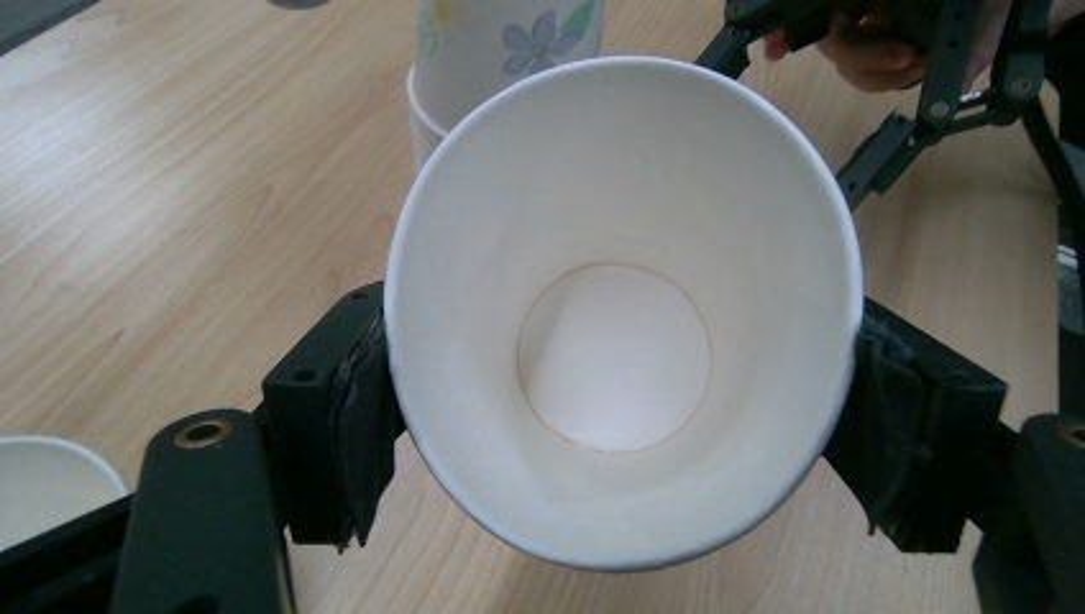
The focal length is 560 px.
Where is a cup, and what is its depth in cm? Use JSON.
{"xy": [620, 257], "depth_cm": 13.3}
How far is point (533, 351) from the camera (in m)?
0.13
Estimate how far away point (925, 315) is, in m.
0.30
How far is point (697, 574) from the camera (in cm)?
21.9
